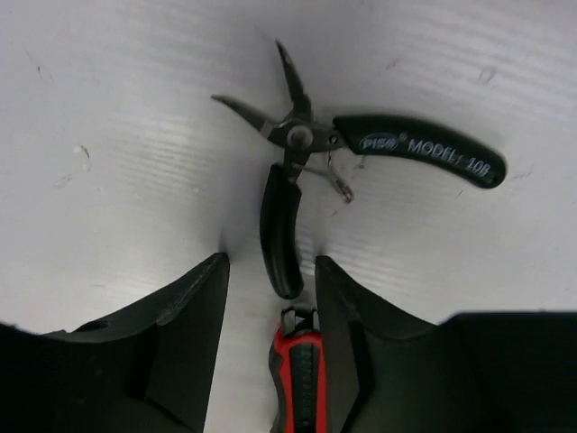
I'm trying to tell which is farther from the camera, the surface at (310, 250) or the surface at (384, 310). the surface at (310, 250)
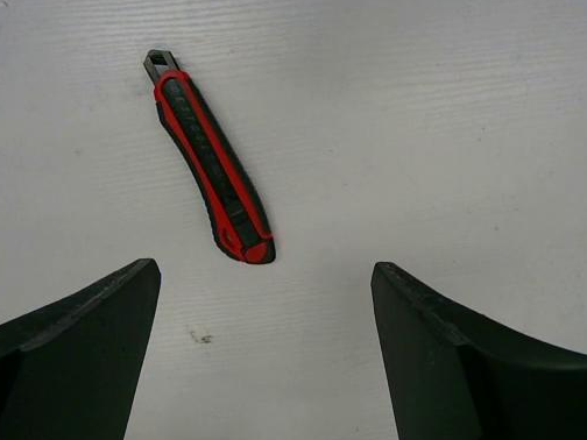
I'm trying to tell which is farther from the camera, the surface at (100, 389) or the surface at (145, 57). the surface at (145, 57)
